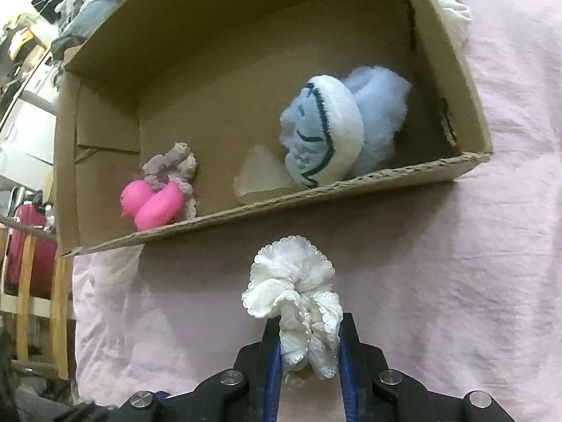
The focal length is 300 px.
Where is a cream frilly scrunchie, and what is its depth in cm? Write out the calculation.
Pixel: (294, 290)
Endpoints: (279, 239), (304, 366)
Size in pixels = √((304 - 279)² + (366 - 239)²) = 129 px
Real size ≈ 5.2 cm
Depth = focal length · real size / size in pixels = 300 · 5.2 / 129 = 12.1 cm
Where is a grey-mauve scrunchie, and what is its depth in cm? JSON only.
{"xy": [172, 165], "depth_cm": 22.3}
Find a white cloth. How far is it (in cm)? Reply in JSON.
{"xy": [452, 12], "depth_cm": 14.9}
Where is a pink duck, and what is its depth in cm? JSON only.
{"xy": [151, 206], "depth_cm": 19.4}
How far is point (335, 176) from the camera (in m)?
0.145
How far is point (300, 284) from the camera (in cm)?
11.7
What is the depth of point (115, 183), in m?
0.235
